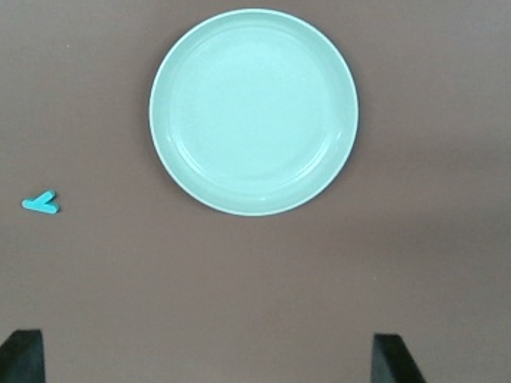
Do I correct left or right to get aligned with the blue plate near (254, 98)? Right
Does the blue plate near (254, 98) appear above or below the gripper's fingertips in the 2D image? Above
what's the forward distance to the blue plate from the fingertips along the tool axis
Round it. 40 cm
